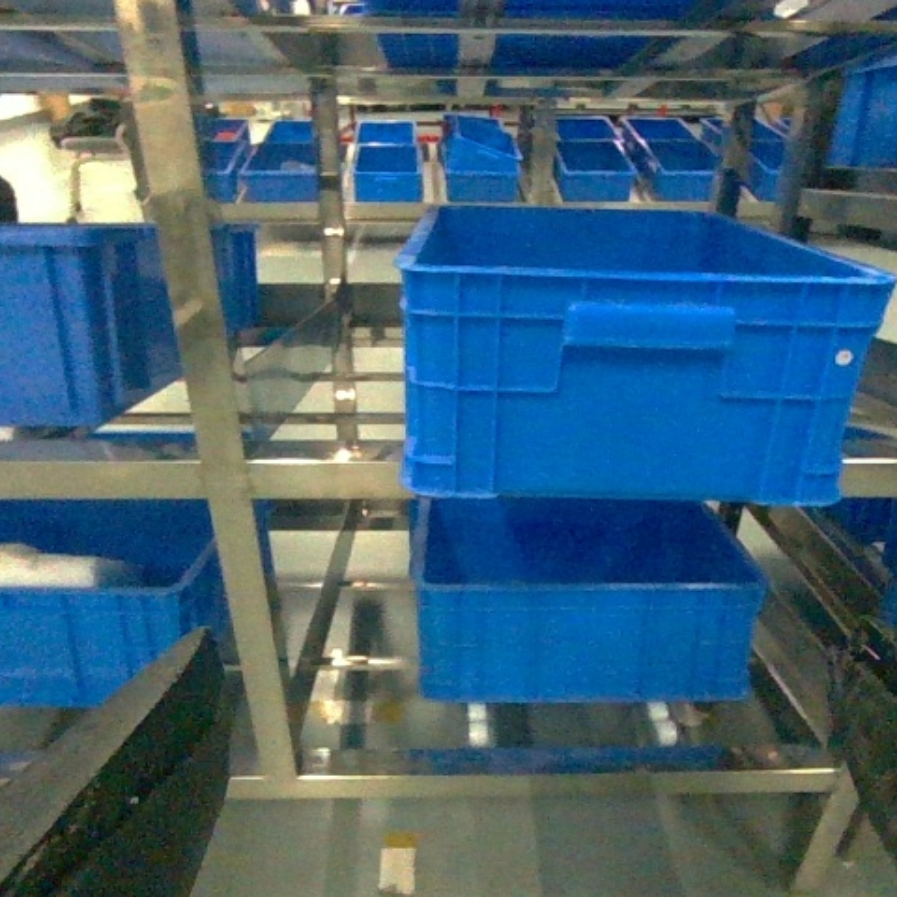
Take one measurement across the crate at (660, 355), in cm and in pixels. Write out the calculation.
Physical size ~ 29.8 cm
Endpoints: (406, 349), (862, 360)
Apparent size = sqrt((862 - 406)**2 + (360 - 349)**2) = 456 px
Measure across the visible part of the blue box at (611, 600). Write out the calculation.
Physical size ~ 40.1 cm
Endpoints: (419, 600), (761, 600)
Apparent size = 761 - 419 = 342 px
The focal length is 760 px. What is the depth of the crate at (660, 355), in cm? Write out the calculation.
Distance from the camera = focal length * physical size / apparent size = 760 * 29.8 / 456 = 49.7 cm
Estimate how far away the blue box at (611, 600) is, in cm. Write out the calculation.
Distance from the camera = focal length * physical size / apparent size = 760 * 40.1 / 342 = 89.1 cm
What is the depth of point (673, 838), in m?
1.06
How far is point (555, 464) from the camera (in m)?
0.52
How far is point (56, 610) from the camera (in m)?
0.86
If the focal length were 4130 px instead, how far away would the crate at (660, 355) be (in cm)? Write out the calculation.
Distance from the camera = focal length * physical size / apparent size = 4130 * 29.8 / 456 = 269.9 cm
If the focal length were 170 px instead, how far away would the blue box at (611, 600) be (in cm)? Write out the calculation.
Distance from the camera = focal length * physical size / apparent size = 170 * 40.1 / 342 = 19.9 cm
